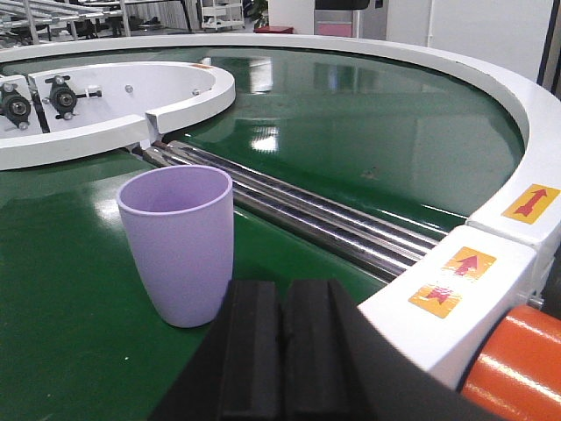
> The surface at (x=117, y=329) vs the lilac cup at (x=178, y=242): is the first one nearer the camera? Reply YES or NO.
NO
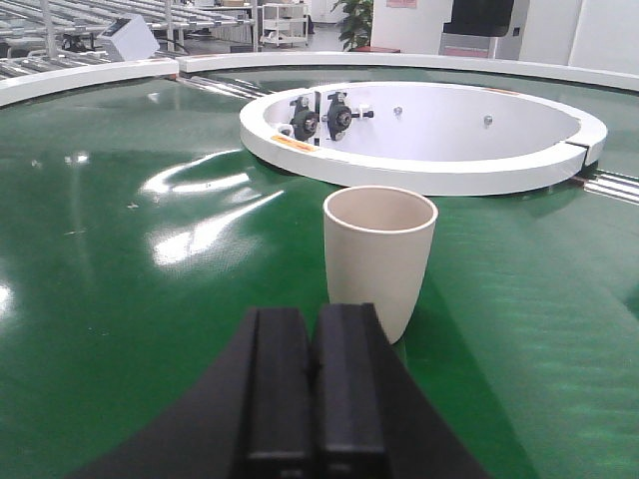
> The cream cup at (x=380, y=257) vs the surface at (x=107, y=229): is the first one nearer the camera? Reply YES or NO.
YES
